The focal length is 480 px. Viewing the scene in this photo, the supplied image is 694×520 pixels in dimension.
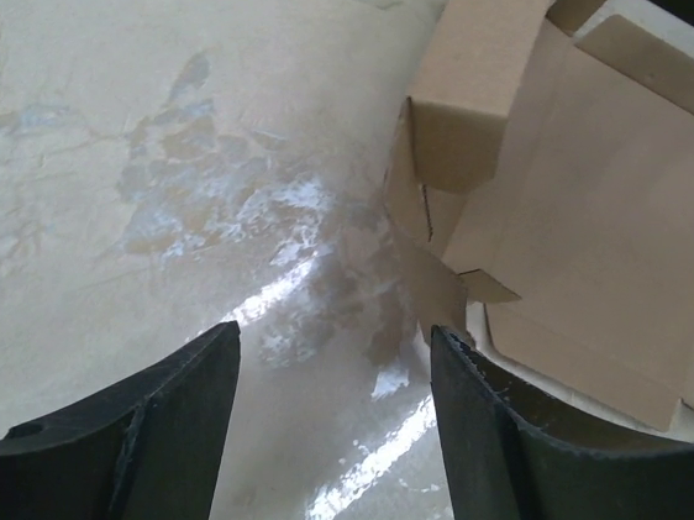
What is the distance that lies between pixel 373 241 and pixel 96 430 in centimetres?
19.0

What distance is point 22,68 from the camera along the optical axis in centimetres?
23.9

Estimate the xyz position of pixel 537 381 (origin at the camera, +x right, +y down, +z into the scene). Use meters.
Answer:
(0.100, 0.063, 0.248)

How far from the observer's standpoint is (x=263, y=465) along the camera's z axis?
0.693ft

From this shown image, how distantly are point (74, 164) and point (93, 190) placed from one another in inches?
0.63

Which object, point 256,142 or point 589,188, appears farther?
point 589,188

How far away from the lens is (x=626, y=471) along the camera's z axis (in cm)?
4.3

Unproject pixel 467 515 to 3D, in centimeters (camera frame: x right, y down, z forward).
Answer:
(2.5, 5.4, 10.0)

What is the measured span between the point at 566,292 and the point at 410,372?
0.343 ft

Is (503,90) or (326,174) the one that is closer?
(503,90)

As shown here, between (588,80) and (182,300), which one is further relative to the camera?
(588,80)

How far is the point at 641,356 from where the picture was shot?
26.7 cm

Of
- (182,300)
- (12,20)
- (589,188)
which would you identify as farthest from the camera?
(589,188)

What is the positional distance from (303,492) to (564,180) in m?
0.23

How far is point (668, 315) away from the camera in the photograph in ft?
0.91

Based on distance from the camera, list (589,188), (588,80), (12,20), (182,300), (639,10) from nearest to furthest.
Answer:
(182,300) → (12,20) → (589,188) → (588,80) → (639,10)

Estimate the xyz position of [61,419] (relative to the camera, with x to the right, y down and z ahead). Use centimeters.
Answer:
(-4.7, 2.6, 7.9)

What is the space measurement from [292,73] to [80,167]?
12.0 cm

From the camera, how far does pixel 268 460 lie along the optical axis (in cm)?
21.2

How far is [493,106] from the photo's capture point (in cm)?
13.1

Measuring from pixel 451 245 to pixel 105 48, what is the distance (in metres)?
0.21

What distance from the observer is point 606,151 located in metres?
0.30

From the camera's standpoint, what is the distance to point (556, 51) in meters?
0.32
